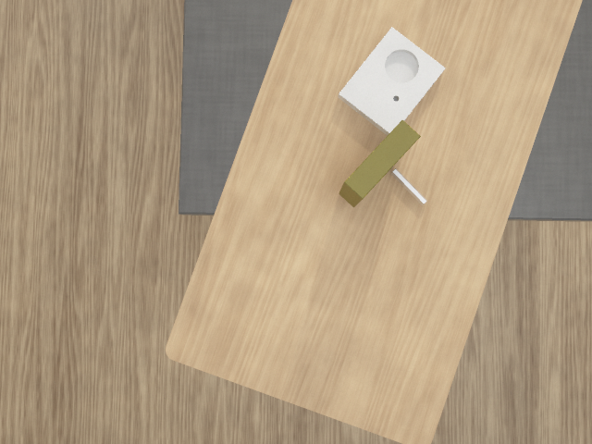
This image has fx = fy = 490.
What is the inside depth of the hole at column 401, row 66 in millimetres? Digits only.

6

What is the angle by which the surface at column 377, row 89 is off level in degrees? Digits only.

0

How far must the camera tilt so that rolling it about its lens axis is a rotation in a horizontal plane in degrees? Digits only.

3

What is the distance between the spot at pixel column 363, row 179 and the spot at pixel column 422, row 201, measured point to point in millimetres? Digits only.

124

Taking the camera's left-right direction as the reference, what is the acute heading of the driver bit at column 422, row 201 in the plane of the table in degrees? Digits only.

46

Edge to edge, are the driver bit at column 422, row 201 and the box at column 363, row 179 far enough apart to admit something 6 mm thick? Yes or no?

No.

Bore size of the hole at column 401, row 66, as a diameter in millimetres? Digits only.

38

